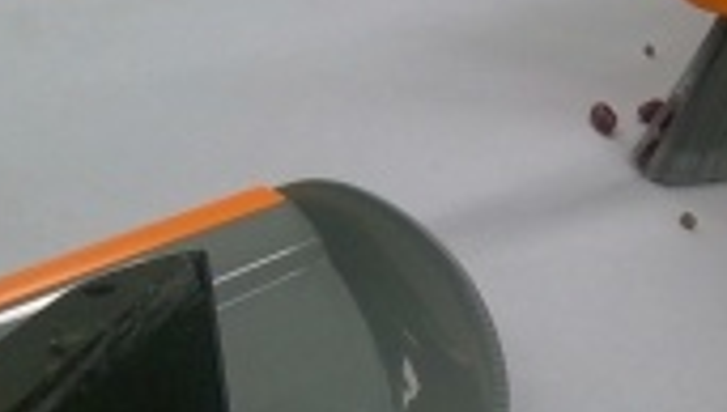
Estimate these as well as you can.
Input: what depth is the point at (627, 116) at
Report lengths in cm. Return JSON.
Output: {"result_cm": 33.8}
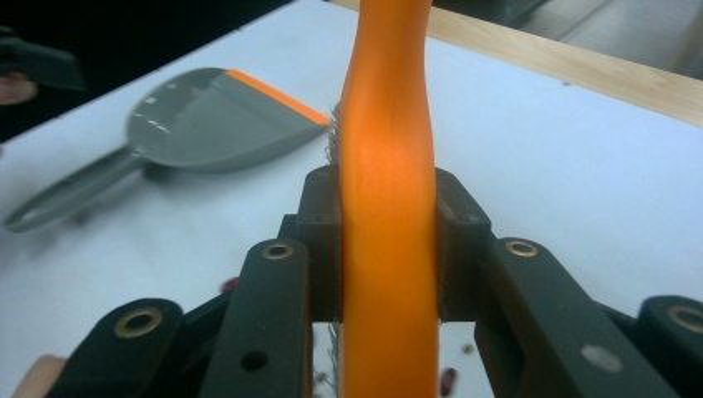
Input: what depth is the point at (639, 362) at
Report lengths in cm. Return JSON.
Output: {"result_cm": 4.6}
